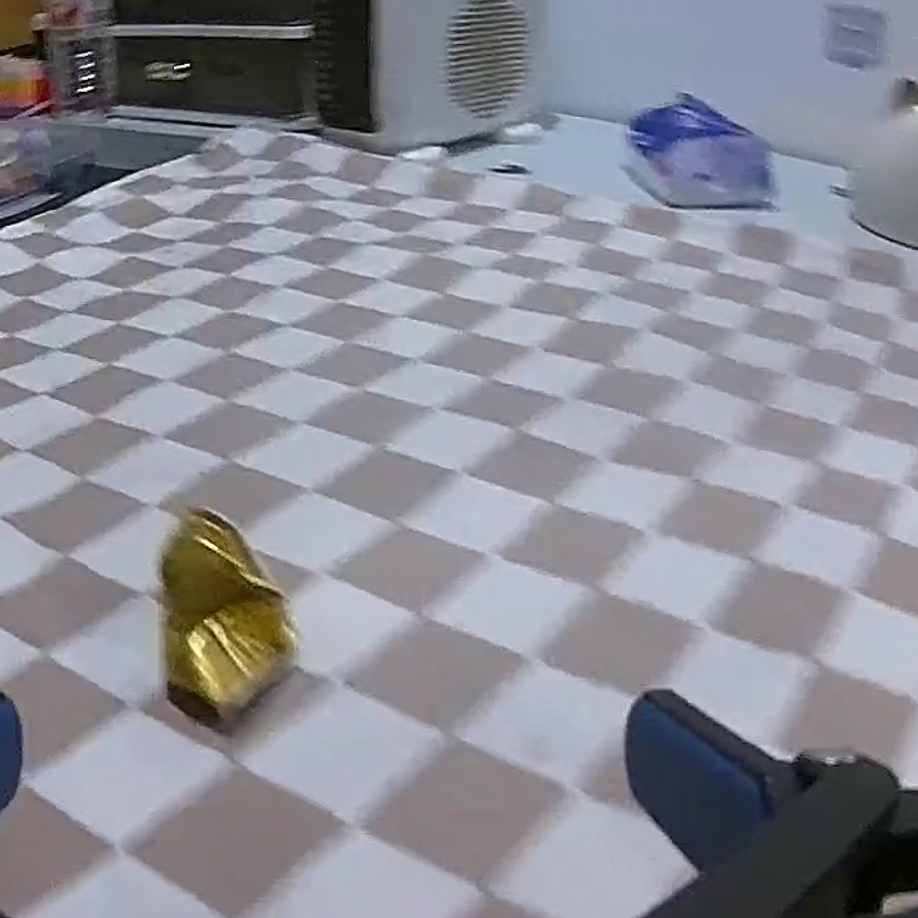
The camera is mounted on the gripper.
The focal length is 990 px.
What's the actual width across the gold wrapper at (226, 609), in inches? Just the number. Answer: 1.6
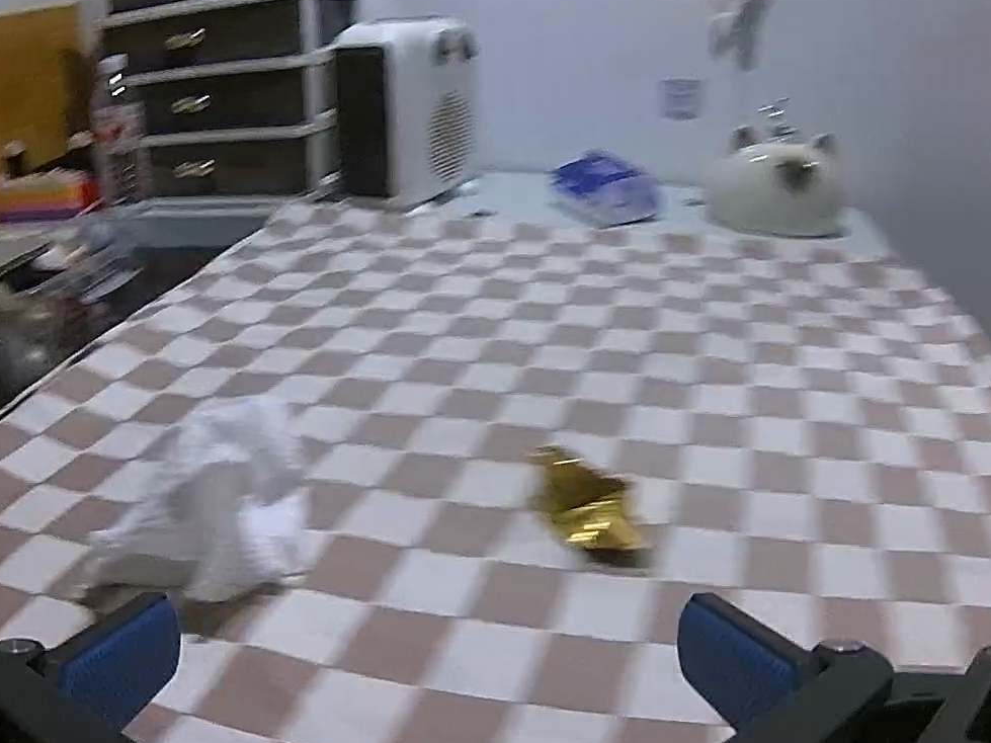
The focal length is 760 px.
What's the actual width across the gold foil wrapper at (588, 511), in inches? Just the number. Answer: 1.6
